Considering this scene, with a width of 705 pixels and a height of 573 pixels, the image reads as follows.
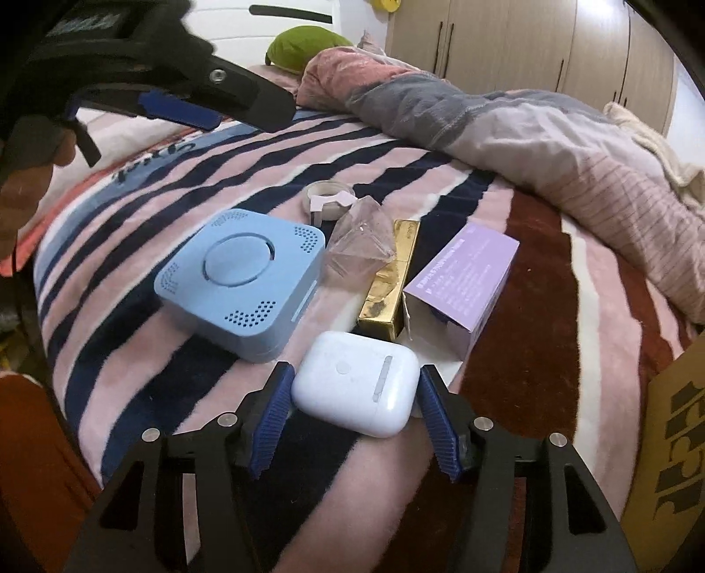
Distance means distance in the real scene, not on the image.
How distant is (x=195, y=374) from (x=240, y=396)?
0.028 m

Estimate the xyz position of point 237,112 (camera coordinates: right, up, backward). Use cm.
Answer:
(-3.9, 6.5, -7.1)

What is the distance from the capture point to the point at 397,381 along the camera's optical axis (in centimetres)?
10.2

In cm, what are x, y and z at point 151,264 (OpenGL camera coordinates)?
(-14.2, 2.5, -15.4)

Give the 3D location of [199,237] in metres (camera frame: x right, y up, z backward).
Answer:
(-0.091, 0.037, -0.141)

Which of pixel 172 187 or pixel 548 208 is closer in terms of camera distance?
pixel 172 187

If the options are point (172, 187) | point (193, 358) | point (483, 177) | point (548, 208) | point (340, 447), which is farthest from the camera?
point (483, 177)

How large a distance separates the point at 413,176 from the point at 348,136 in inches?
6.61

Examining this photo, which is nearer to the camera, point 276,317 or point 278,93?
point 278,93

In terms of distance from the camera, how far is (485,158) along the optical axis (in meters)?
0.296

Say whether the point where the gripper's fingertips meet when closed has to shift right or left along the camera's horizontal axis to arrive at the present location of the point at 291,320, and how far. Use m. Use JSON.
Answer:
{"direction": "left", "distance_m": 0.030}

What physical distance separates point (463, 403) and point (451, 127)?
363 millimetres

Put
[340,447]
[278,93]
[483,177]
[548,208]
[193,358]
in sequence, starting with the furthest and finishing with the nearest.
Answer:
[483,177], [548,208], [193,358], [340,447], [278,93]

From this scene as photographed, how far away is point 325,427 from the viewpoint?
4.15 inches

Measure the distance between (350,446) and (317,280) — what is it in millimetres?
88

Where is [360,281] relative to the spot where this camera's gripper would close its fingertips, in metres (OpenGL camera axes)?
(0.004, 0.047, -0.027)

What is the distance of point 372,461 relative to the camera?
9.6 centimetres

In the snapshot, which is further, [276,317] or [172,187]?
[172,187]

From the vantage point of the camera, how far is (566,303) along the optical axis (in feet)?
0.487

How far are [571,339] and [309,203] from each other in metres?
0.206

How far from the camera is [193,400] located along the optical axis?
106mm

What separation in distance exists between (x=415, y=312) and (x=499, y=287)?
5.0 cm

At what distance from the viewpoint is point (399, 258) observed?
0.152m

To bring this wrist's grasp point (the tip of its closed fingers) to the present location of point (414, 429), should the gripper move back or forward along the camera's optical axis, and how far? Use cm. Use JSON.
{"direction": "back", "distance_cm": 2.5}

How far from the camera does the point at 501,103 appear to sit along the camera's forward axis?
0.262 meters

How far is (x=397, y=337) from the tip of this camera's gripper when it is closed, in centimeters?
2.9

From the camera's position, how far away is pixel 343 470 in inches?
3.66
